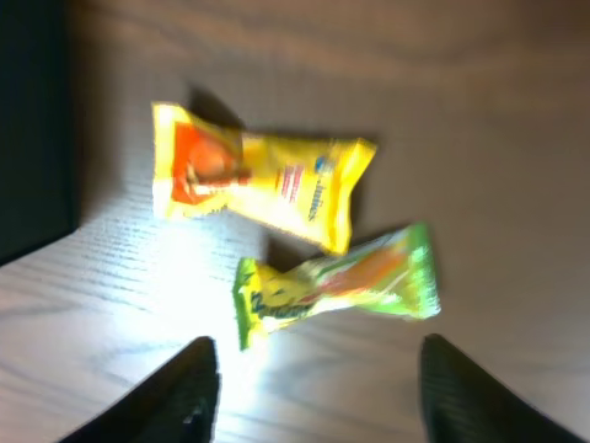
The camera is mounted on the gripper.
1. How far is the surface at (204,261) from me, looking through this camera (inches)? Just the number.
10.6
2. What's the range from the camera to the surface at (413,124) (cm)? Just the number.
22.9
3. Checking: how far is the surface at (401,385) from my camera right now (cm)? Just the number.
27.3
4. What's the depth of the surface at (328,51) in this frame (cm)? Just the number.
22.5
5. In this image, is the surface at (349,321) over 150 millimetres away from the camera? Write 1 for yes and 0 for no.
1
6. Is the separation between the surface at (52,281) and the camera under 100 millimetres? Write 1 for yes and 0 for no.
0
